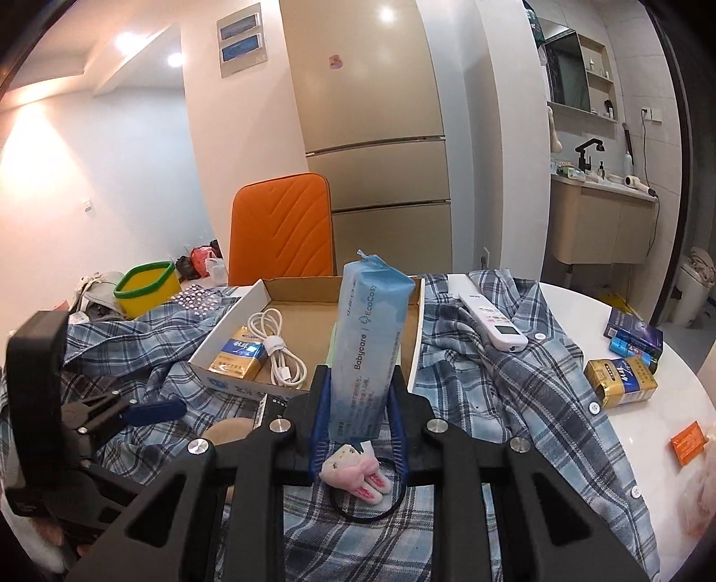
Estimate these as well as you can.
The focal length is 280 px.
[request] How wide should I open the fingers to get around the tissue pack near x=374, y=297, in cm? No need to be exact.
[reply] 2 cm.
[request] Figure out whether the cardboard box near x=307, y=301 or the white remote is nearer the camera.
[reply] The white remote.
[request] Which sits closer to the camera, the tissue pack near x=374, y=297 or the blue plaid shirt, in this frame?
[reply] The tissue pack.
